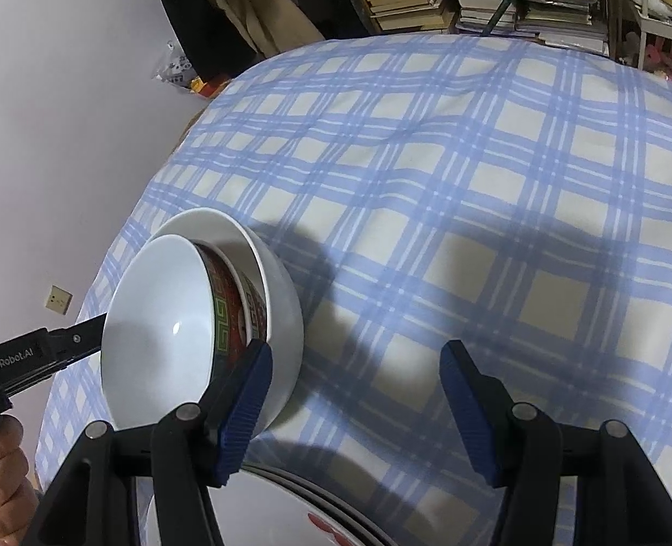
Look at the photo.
farther item, the surface at 388,229 vs the red-and-green patterned bowl @ 229,304: surface at 388,229
